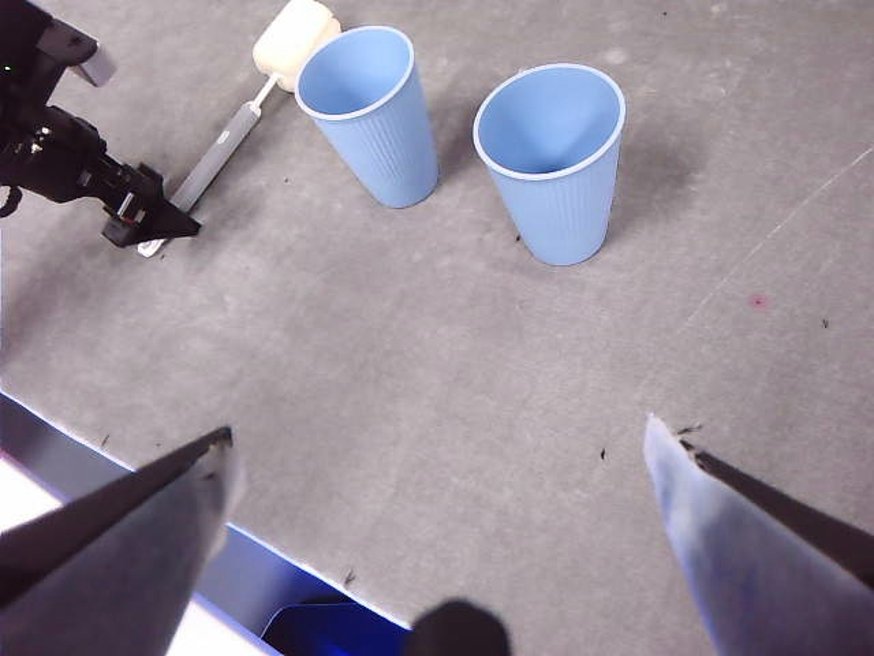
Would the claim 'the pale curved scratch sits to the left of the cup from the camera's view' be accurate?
no

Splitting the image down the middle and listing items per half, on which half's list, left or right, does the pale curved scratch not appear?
left

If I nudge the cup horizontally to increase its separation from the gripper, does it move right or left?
right

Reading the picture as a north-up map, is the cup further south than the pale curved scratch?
no

